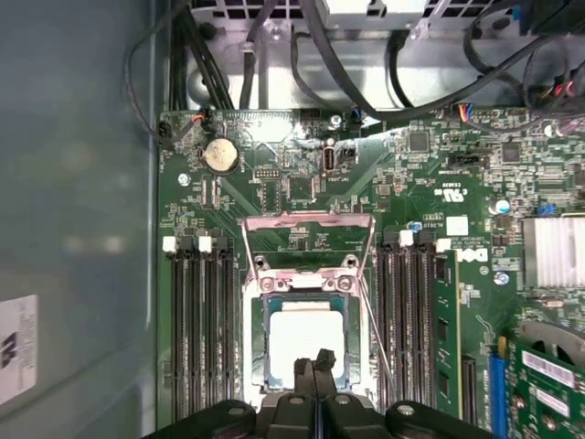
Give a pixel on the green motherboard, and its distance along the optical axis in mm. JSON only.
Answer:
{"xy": [275, 187], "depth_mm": 226}

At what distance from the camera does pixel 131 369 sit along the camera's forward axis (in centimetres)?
19.2

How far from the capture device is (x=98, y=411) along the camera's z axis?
159 mm

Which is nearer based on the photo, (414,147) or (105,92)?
(105,92)

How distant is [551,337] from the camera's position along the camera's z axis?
17.6 cm

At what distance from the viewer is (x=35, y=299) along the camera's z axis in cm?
11.9

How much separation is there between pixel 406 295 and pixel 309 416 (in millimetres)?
134

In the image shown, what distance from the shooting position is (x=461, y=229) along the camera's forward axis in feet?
0.74

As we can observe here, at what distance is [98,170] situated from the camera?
160 millimetres

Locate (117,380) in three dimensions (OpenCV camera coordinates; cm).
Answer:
(-8.6, 7.7, 17.7)

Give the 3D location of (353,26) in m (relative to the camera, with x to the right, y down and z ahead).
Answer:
(0.027, -0.086, 0.156)

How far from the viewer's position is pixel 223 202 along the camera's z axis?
22.6 centimetres

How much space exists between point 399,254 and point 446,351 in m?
0.06

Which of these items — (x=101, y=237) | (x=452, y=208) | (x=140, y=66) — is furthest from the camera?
(x=452, y=208)

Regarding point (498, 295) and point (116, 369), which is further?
point (498, 295)

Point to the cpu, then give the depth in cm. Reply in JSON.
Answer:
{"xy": [306, 334], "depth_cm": 21.3}

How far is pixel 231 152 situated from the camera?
22.1cm

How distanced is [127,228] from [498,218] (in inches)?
8.57

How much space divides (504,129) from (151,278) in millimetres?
229
